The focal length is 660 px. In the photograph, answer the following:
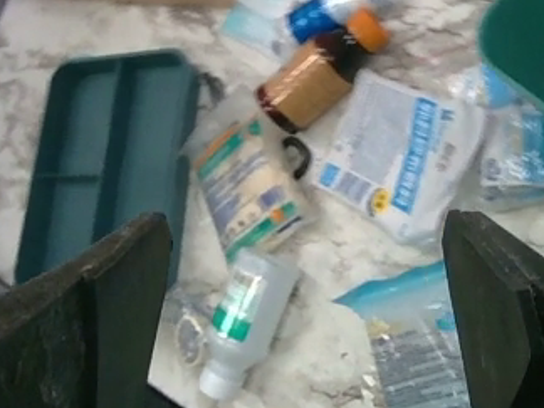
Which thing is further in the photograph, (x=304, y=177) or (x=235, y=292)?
(x=304, y=177)

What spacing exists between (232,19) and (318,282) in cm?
23.9

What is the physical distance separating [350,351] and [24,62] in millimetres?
516

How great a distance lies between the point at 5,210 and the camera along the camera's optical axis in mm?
713

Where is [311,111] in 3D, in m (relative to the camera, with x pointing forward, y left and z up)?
(0.465, -0.028, 0.066)

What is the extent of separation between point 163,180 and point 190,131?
0.05 meters

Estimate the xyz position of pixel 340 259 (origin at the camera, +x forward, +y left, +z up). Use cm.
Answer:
(45.7, -4.7, -3.7)

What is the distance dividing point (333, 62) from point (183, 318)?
0.22 m

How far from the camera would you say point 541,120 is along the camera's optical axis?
1.213 ft

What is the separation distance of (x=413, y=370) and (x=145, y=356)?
0.28 metres

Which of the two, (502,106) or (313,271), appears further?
(313,271)

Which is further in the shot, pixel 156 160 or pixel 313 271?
pixel 156 160

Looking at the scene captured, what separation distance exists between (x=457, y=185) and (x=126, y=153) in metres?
0.32

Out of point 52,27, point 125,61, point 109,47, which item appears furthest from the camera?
point 52,27

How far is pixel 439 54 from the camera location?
0.43 metres

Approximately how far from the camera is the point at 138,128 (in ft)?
1.94

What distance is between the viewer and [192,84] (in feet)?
1.81

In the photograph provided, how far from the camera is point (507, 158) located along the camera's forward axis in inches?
14.68

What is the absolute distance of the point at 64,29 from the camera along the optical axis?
2.344 feet

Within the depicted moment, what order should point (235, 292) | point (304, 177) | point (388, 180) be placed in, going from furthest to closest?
point (304, 177), point (235, 292), point (388, 180)

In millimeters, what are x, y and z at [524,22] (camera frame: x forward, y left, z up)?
(304, -122, 88)

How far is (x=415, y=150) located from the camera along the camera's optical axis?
40.9 centimetres

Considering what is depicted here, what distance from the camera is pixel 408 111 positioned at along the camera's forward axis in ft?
1.36
